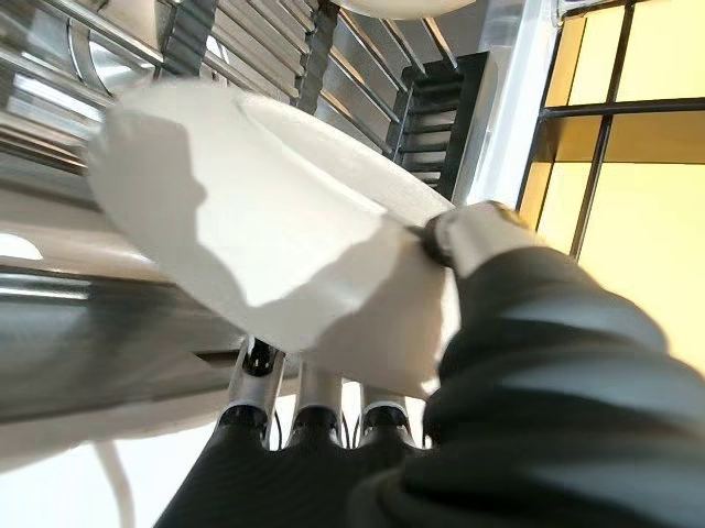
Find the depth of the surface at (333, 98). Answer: Relative to the camera, the surface at (333, 98) sits at a depth of 25.0 centimeters.
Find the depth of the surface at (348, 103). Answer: Relative to the camera, the surface at (348, 103) sits at a depth of 27.8 centimeters.
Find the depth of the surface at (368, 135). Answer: Relative to the camera, the surface at (368, 135) sits at a depth of 29.4 centimeters.
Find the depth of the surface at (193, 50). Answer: Relative to the camera, the surface at (193, 50) sits at a depth of 17.1 centimeters.
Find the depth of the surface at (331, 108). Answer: Relative to the camera, the surface at (331, 108) sits at a depth of 25.6 centimeters.
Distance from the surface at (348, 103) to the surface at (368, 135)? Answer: Between the surface at (368, 135) and the surface at (348, 103), the distance is 3.1 centimeters.
